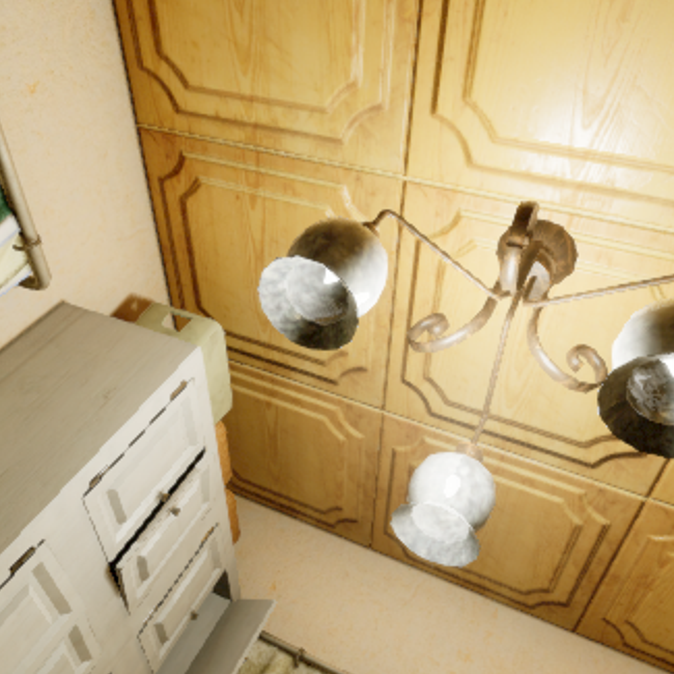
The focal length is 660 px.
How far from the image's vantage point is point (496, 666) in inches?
94.4

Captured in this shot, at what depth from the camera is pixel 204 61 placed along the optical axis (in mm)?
1776

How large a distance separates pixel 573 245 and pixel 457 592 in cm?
159

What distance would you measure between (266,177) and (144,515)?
0.99m

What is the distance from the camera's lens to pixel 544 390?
6.31 feet

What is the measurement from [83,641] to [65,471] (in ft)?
1.59

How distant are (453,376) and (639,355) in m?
0.98

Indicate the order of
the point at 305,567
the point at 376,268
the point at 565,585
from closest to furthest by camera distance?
the point at 376,268, the point at 565,585, the point at 305,567

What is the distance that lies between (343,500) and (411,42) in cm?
173

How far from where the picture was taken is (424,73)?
1.56m

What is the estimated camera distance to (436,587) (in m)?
2.64

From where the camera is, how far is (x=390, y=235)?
1.84 m

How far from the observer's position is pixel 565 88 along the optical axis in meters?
1.46

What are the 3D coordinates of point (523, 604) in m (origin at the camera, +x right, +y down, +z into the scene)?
(0.72, 1.04, 2.54)

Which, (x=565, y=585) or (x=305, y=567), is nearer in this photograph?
(x=565, y=585)

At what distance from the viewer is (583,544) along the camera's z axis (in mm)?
2213

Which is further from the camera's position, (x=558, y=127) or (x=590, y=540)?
(x=590, y=540)

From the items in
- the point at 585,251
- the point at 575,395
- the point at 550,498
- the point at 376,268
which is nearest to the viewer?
the point at 376,268

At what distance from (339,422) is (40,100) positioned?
1371 mm

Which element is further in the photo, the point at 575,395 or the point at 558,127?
the point at 575,395

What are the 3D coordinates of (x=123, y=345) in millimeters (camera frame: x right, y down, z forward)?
(-570, 27, 1733)

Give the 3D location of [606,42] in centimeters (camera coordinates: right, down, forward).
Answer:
(52, -57, 139)

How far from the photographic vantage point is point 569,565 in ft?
7.55
